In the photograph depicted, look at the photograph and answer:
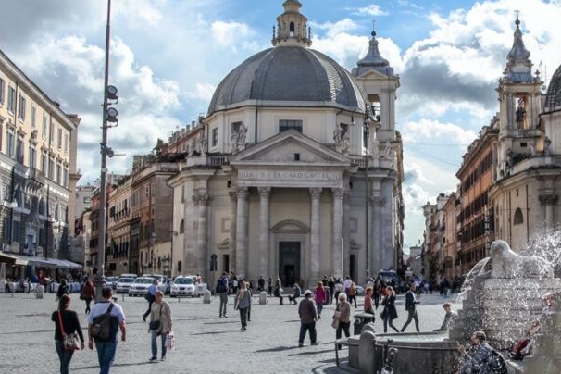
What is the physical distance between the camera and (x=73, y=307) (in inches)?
1406

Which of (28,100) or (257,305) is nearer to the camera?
(257,305)

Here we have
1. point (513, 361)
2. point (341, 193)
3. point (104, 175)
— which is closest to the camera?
point (513, 361)

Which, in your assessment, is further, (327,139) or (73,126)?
(73,126)

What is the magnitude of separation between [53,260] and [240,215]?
14734mm

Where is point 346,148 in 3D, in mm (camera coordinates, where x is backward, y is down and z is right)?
(-63367, -2852, 4942)

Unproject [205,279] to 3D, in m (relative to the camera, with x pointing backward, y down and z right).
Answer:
(-60.80, 6.50, -5.19)

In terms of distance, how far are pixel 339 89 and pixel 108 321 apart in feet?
179

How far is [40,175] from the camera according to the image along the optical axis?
64.1 metres

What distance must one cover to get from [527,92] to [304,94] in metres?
22.4

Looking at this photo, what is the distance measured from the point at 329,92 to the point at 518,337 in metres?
51.1

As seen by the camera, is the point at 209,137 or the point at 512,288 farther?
the point at 209,137

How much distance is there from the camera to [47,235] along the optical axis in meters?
66.8

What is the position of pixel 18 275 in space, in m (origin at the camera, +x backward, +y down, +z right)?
(-57.56, 5.80, -17.06)

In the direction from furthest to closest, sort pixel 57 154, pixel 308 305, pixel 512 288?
1. pixel 57 154
2. pixel 308 305
3. pixel 512 288

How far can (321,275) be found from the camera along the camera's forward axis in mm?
59320

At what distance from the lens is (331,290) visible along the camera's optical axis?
47.6 meters

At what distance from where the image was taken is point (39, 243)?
64.4m

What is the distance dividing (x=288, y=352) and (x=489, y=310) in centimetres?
533

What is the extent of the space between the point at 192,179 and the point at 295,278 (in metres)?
10.6

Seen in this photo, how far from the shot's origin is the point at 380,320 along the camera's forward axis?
29.5 meters

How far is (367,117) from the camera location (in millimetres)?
67860

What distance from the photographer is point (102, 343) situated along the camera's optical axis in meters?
12.3
